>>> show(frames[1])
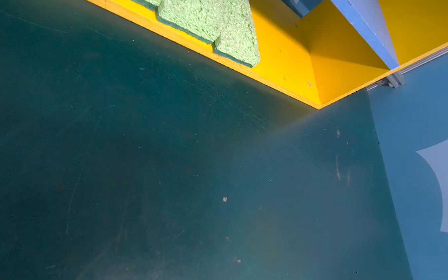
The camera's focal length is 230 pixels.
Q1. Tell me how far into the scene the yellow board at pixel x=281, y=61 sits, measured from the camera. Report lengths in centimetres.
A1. Estimated at 39.3 cm.

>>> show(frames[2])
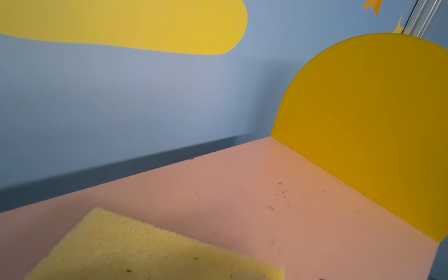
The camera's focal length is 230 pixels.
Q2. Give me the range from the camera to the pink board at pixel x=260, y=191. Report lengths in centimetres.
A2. Around 20.8 cm.

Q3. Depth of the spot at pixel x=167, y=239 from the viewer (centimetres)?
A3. Roughly 11.4 cm.

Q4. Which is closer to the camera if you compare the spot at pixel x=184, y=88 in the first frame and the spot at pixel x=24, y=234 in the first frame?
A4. Closer: the spot at pixel x=24, y=234 in the first frame

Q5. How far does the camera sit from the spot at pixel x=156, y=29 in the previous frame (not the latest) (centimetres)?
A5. About 24.8 cm.

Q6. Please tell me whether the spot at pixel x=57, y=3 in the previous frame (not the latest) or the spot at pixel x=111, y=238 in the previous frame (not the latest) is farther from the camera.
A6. The spot at pixel x=57, y=3 in the previous frame (not the latest) is further.

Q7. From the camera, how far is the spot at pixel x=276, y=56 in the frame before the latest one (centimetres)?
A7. 38.7 cm.

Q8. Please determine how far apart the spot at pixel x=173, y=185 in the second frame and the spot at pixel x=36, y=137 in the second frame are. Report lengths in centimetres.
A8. approx 13.8 cm

